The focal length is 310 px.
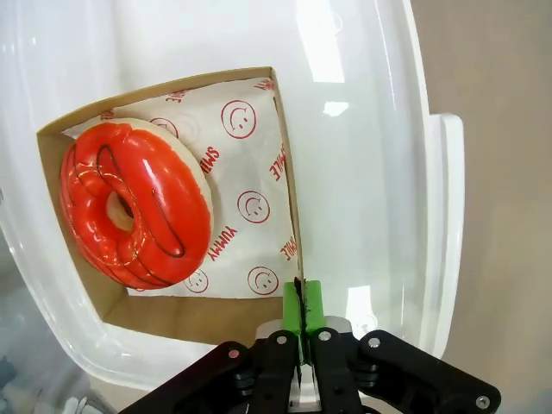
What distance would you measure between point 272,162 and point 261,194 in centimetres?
1.8

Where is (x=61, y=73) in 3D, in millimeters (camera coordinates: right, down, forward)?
(-132, -85, 148)

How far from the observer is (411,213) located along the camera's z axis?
14.7 cm

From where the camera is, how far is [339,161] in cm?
15.0

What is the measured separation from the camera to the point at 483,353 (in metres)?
0.197

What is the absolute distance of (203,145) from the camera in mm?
152

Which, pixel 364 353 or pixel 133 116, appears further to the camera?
pixel 133 116

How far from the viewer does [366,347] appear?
94 mm

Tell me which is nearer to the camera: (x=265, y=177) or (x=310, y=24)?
(x=310, y=24)

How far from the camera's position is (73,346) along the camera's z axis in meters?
0.223

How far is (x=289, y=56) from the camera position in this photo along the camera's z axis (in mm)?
135

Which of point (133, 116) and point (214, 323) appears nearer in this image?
point (133, 116)

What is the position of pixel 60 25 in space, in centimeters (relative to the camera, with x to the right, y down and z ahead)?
(-13.3, -11.5, 13.6)

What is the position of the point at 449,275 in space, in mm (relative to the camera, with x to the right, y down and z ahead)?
(89, 33, 141)

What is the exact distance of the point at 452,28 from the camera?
12.3 centimetres

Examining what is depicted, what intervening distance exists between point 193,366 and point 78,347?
214mm

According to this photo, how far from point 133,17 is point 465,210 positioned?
21.5 centimetres

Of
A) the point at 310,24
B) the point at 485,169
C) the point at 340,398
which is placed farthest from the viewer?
the point at 485,169

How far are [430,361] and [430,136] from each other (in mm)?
91

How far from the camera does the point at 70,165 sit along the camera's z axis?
0.131 metres

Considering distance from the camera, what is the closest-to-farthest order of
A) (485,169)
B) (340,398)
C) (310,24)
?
(340,398) < (310,24) < (485,169)

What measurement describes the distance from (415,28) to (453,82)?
3.4cm

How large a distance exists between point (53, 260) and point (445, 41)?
0.988ft
